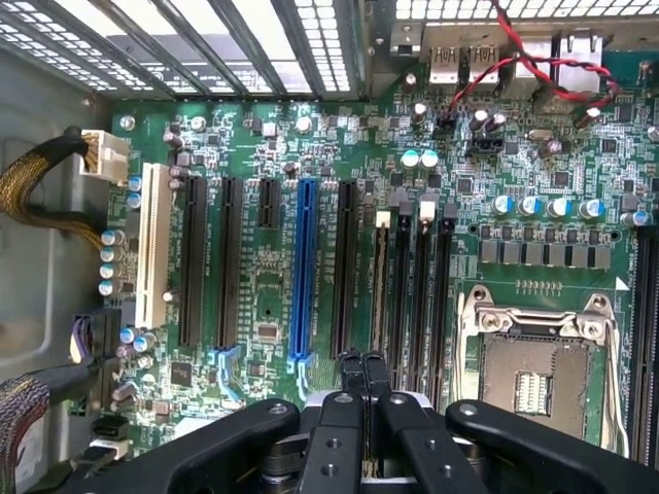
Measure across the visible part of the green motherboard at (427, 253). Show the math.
True size ≈ 23.7 cm
Opposite edges: (166, 255), (635, 253)
Size in the image = √((635 − 166)² + (255 − 253)²) = 469 px
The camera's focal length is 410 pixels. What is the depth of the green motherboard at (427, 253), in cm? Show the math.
Depth = focal length × true size ÷ size in the image = 410 × 23.7 ÷ 469 = 20.7 cm
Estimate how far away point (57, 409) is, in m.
0.211
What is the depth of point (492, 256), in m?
0.195
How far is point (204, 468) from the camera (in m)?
0.082
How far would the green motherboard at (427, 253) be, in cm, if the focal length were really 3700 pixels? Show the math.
Depth = focal length × true size ÷ size in the image = 3700 × 23.7 ÷ 469 = 187.0 cm
